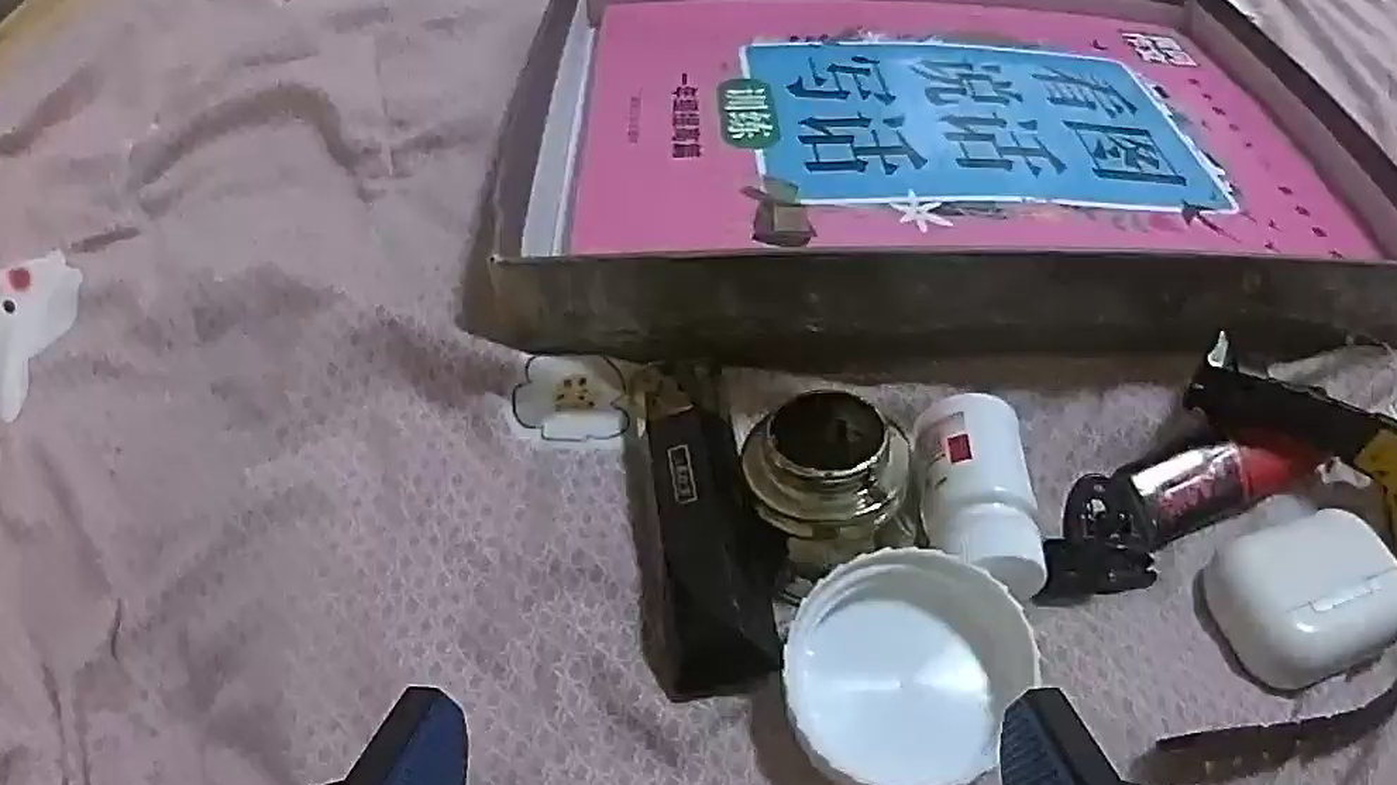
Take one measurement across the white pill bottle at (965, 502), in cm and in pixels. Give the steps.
True size: about 2.6 cm
Edge pixels: (919, 510), (1033, 492)
Apparent size = sqrt((1033 - 919)^2 + (510 - 492)^2) = 115 px
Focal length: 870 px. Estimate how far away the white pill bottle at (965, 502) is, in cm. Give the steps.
Depth = focal length * true size / apparent size = 870 * 2.6 / 115 = 19.7 cm
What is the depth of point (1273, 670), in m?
0.174
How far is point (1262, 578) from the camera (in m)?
0.183
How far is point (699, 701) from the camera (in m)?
0.172
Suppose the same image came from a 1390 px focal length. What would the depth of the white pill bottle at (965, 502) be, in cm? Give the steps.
Depth = focal length * true size / apparent size = 1390 * 2.6 / 115 = 31.4 cm
